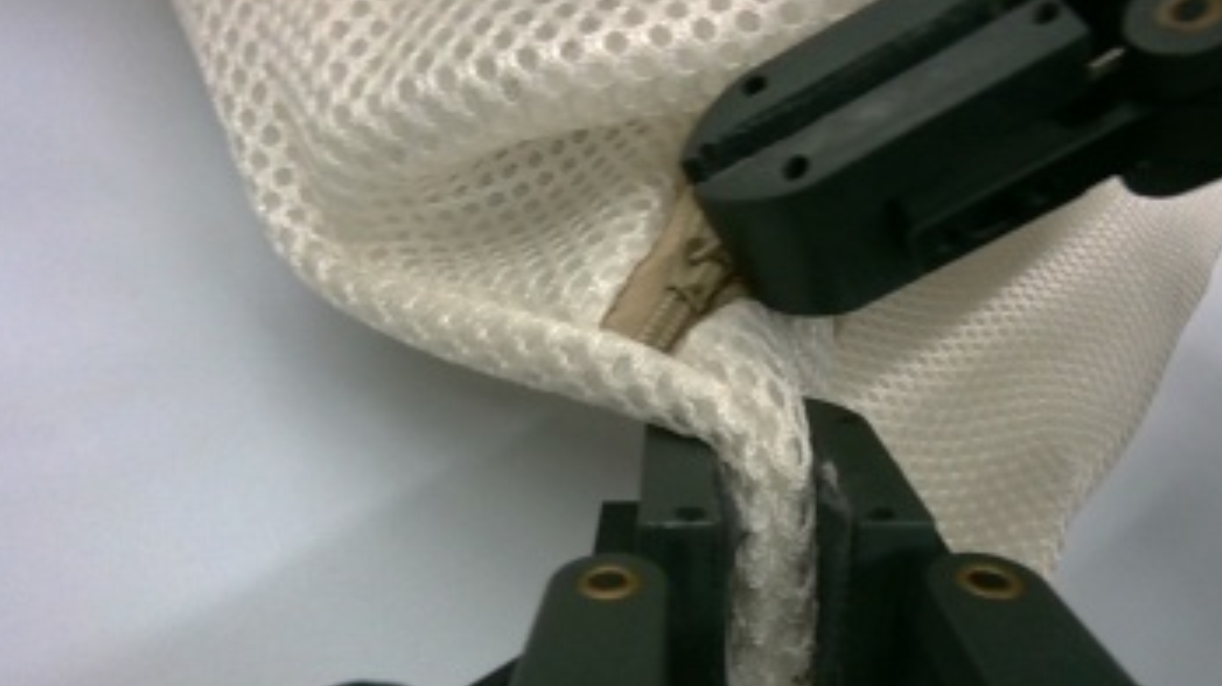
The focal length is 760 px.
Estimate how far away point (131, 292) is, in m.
0.126
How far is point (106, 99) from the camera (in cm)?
14.3
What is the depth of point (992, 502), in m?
0.141
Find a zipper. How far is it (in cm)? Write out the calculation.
Pixel: (674, 302)
Endpoints: (649, 255), (726, 298)
Apparent size = √((726 - 649)² + (298 - 255)²) = 88 px
True size ≈ 1.0 cm
Distance = focal length · true size / apparent size = 760 · 1.0 / 88 = 8.6 cm
